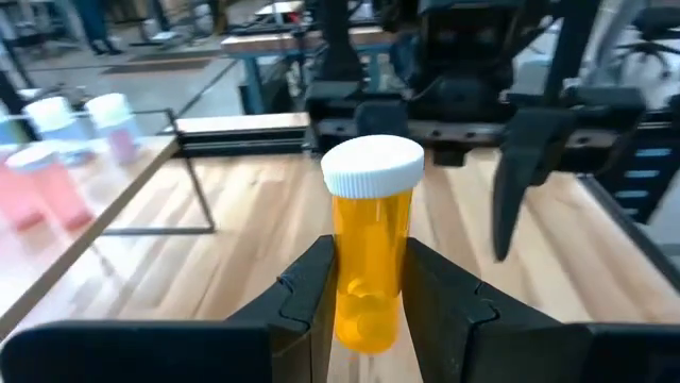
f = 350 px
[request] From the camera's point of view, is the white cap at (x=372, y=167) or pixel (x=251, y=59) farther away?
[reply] pixel (x=251, y=59)
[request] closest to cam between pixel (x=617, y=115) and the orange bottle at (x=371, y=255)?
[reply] orange bottle at (x=371, y=255)
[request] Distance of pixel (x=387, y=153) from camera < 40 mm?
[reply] No.
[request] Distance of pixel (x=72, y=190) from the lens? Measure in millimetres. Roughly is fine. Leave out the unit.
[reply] 271
